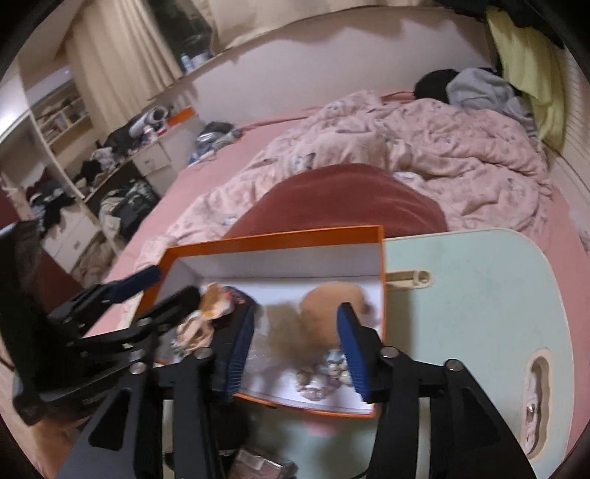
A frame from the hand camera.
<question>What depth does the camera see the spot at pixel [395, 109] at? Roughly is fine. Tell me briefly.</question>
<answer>The depth is 0.76 m.</answer>
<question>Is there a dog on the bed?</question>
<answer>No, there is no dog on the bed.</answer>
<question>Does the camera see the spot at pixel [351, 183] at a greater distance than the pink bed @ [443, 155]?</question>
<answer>no</answer>
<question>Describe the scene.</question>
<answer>A black two-fingered gripper with blue tips reaches over an open orange-edged box with a white interior, which holds a few small items and sits on a pale green table. Behind it is an unmade bed with pink bedding and a reddish-brown pillow or cushion. The room is cluttered, with clothes piled on the bed and on the shelves at the left.</answer>
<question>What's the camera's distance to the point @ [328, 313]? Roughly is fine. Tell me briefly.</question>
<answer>0.17 m from the camera.</answer>
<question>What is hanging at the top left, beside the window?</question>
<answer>It is a beige curtain.</answer>
